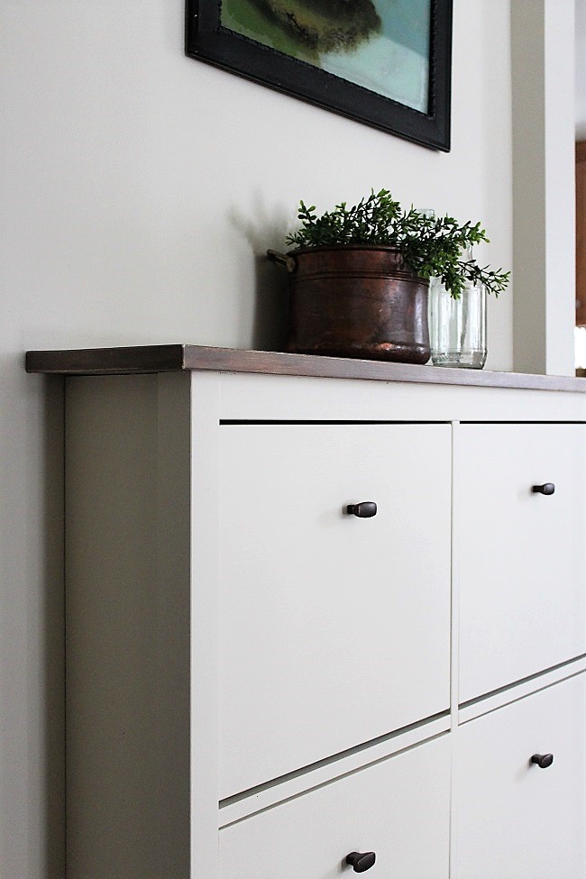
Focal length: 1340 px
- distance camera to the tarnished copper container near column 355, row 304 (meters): 1.62
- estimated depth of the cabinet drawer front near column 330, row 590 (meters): 1.44
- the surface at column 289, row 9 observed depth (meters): 1.75
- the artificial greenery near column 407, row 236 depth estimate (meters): 1.65
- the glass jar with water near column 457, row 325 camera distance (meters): 1.85
